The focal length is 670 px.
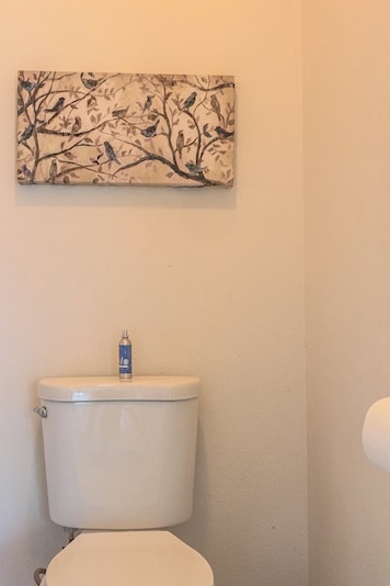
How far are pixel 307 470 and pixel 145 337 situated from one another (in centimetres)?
60

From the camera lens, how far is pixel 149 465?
164 cm

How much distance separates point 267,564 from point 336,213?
39.5 inches

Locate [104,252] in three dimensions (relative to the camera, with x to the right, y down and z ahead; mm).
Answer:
(-253, -108, 1885)

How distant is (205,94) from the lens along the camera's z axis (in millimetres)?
1909

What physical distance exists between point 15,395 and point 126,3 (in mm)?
1120

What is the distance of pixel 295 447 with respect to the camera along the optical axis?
6.22ft

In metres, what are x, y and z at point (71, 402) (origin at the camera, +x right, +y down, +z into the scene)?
(-0.31, 0.27, 1.63)

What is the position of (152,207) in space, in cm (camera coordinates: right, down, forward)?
(-12, -23, 191)

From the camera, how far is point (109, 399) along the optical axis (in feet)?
5.37

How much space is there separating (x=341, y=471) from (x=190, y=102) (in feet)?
3.48

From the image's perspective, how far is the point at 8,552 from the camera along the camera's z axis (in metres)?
1.79

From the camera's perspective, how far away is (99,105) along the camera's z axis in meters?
1.87

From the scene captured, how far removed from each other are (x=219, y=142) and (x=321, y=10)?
0.40 metres

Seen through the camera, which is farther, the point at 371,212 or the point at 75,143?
the point at 75,143

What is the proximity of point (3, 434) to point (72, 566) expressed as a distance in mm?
598

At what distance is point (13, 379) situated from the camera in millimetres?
1833

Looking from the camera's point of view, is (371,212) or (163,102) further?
(163,102)

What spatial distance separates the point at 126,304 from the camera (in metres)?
1.89

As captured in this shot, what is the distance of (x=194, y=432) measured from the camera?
172 centimetres

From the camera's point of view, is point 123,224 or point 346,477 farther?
point 123,224

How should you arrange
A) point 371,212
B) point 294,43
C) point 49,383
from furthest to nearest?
point 294,43
point 49,383
point 371,212

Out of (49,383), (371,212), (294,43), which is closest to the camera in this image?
(371,212)
